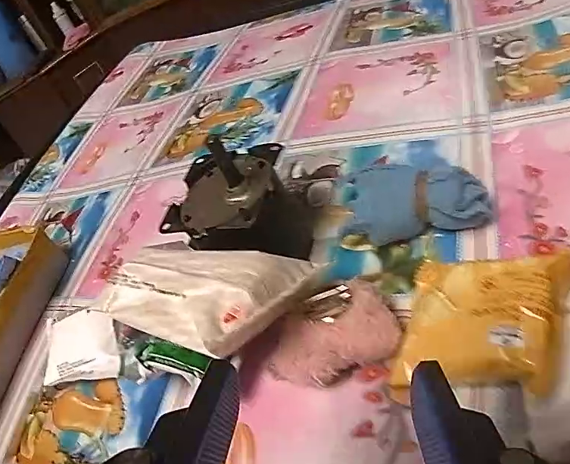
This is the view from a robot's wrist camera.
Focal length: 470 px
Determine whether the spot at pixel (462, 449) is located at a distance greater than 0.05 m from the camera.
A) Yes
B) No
A
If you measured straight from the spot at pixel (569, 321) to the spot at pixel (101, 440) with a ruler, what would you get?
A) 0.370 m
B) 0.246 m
B
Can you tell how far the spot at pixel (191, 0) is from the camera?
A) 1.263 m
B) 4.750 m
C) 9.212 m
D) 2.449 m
A
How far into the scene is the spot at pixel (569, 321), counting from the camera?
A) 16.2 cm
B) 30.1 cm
A
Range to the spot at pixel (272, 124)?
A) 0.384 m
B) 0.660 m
A
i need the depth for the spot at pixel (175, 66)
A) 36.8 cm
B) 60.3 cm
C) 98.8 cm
B
